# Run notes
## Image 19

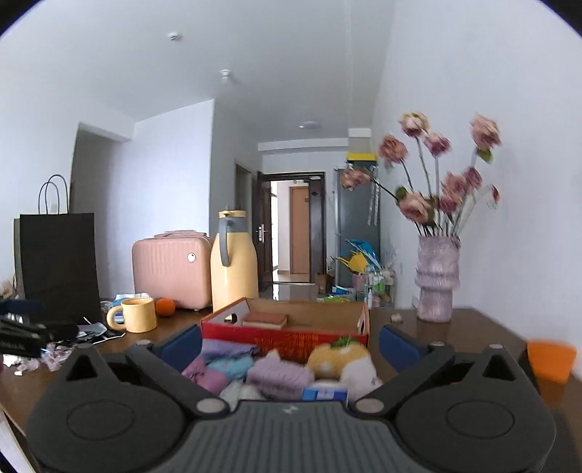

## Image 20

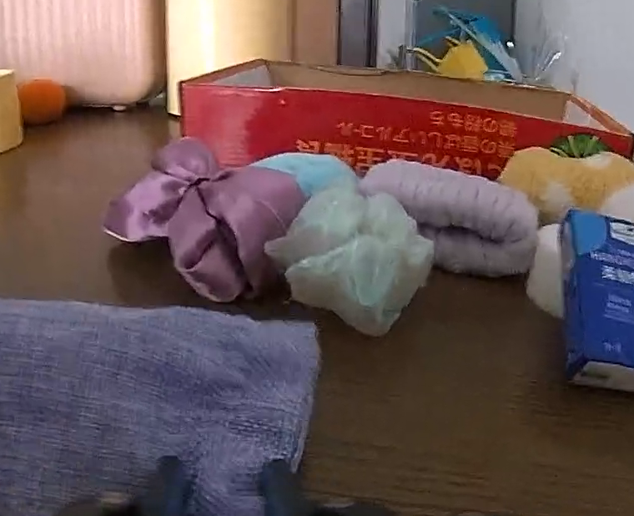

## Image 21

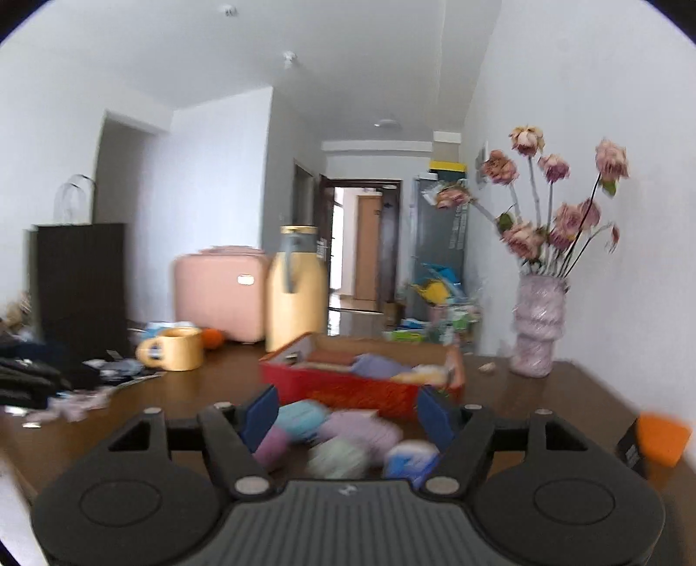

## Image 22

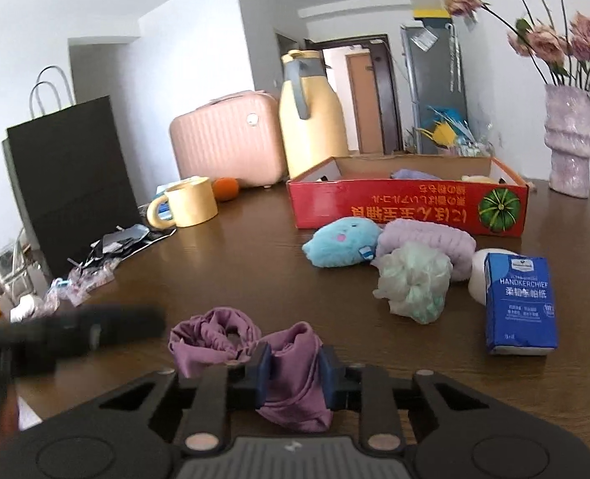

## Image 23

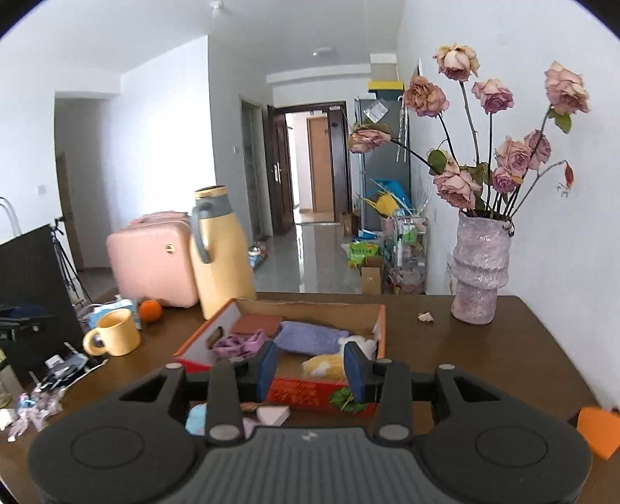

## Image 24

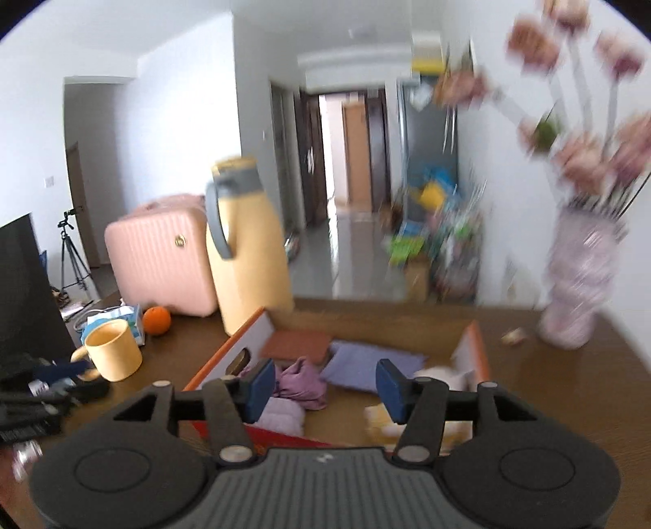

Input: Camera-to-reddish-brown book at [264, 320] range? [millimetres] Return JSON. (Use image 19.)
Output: {"value_mm": 665}
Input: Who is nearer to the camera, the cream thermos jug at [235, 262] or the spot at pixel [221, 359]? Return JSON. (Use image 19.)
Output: {"value": "spot at pixel [221, 359]"}
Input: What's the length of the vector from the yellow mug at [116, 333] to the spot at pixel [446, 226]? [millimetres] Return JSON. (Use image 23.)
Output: {"value_mm": 1676}
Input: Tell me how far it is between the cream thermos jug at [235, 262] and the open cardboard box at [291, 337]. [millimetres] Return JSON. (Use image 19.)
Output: {"value_mm": 332}
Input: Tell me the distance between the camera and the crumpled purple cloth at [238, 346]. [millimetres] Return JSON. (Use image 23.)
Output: {"value_mm": 511}
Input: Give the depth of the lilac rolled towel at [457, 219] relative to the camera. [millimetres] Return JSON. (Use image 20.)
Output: {"value_mm": 312}
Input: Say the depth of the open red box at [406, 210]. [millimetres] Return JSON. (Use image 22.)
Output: {"value_mm": 383}
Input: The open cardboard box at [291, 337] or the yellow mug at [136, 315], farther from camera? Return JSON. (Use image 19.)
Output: {"value": "yellow mug"}
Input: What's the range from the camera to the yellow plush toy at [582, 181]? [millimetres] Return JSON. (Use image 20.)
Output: {"value_mm": 354}
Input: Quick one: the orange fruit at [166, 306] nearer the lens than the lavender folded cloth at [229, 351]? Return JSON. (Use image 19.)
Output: {"value": false}
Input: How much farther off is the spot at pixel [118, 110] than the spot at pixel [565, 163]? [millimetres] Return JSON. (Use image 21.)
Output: {"value_mm": 1709}
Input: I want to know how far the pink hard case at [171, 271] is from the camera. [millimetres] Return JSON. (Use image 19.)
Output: {"value_mm": 815}
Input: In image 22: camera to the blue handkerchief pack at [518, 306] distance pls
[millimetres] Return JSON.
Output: {"value_mm": 170}
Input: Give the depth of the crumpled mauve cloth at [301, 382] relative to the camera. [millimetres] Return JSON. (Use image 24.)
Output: {"value_mm": 351}
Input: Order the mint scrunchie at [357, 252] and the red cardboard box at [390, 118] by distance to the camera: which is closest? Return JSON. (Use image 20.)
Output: {"value": "mint scrunchie"}
